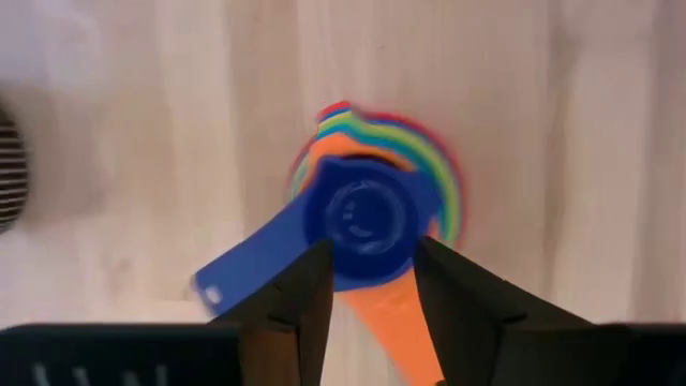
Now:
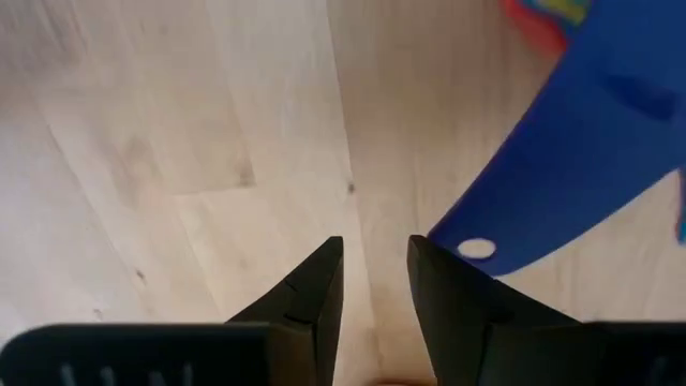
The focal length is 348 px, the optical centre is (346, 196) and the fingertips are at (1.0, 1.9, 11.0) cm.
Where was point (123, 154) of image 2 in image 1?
[115, 269]
